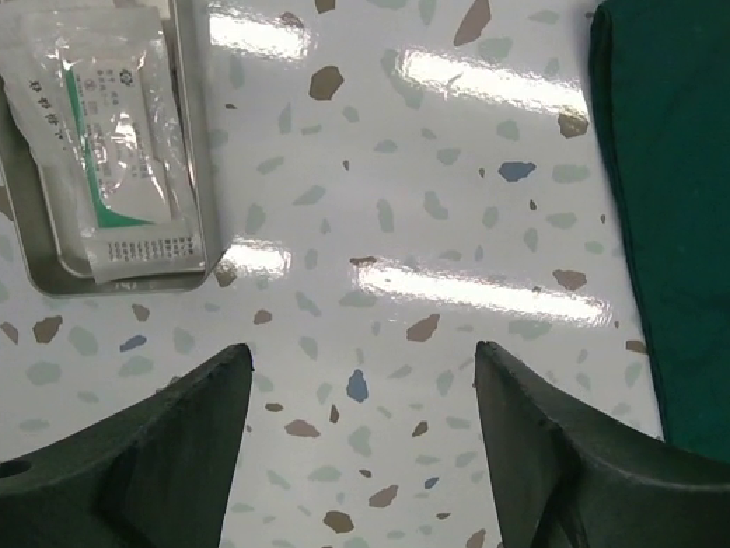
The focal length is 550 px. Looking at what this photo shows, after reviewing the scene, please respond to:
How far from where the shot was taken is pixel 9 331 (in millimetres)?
309

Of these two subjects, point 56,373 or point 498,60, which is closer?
point 498,60

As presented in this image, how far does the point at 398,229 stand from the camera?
0.974 ft

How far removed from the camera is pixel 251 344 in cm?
31.6

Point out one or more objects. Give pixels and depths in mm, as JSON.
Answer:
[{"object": "small steel tray", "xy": [119, 286], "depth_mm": 292}]

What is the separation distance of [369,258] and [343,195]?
0.123 feet

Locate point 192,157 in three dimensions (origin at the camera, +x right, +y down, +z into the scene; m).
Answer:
(-0.084, -0.057, 0.269)

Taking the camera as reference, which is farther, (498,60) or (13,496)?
(498,60)

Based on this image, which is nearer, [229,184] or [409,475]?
[229,184]

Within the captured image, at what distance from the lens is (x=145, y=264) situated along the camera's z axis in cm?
28.9

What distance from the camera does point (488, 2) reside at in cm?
26.1

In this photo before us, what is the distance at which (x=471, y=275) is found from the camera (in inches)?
12.06

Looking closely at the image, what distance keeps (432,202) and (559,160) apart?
7.2cm

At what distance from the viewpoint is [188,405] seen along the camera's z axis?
10.3 cm

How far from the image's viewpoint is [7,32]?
23.9 cm

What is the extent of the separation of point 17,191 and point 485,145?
233 millimetres

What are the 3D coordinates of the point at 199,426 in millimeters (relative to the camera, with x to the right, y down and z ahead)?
(-32, 30, 108)

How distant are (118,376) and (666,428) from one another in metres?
0.34
